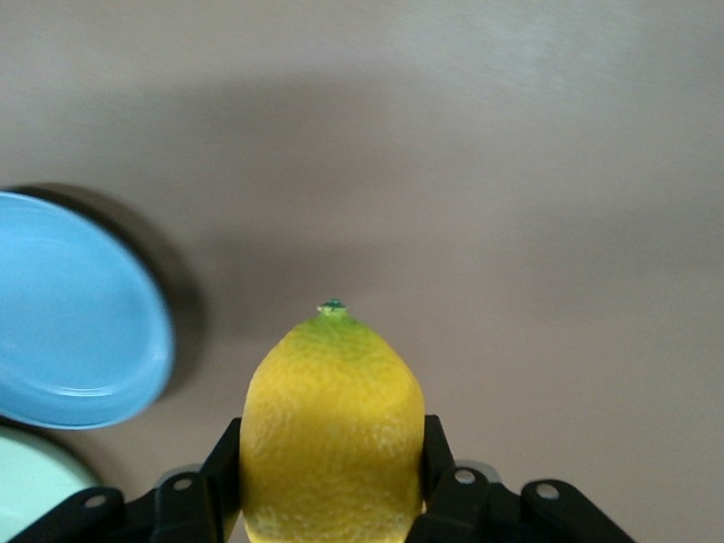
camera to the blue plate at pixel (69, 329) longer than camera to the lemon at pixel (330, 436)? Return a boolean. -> True
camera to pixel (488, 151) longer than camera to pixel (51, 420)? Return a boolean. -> False
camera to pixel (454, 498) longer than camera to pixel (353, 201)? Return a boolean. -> False
